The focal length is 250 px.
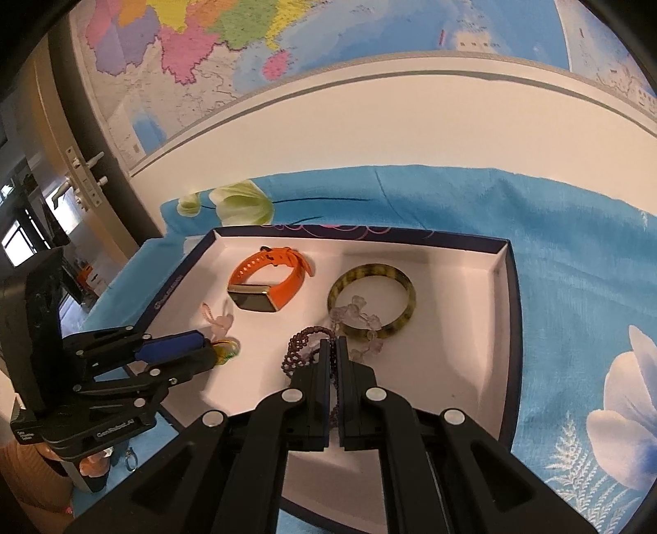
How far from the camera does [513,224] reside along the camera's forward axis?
0.182 metres

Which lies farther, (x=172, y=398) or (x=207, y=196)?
(x=207, y=196)

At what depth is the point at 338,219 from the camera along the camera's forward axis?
26.6 cm

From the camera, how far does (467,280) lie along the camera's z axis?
6.43 inches

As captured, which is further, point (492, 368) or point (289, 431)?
point (492, 368)

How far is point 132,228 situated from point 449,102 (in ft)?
2.328

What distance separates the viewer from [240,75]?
19.6 centimetres

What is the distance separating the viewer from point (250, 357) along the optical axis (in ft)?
0.567

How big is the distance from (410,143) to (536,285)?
0.166m

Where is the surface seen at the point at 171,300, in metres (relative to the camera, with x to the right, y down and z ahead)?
(-0.168, 0.018, 0.229)

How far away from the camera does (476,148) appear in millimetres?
175

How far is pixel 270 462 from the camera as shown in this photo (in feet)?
0.161

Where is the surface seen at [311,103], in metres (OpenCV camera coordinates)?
(-0.018, -0.182, 0.205)

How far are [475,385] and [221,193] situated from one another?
0.380 m

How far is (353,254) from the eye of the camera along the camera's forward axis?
0.205 metres

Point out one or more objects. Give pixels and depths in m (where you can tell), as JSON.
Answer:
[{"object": "blue flowered cloth", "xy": [575, 288]}, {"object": "orange-strapped watch", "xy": [267, 284]}, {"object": "clear crystal bead bracelet", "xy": [361, 314]}, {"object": "purple beaded bracelet", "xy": [306, 349]}, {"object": "tray", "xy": [445, 363], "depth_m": 0.133}]

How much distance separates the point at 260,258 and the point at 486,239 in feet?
0.627

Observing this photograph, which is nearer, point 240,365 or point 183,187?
point 240,365
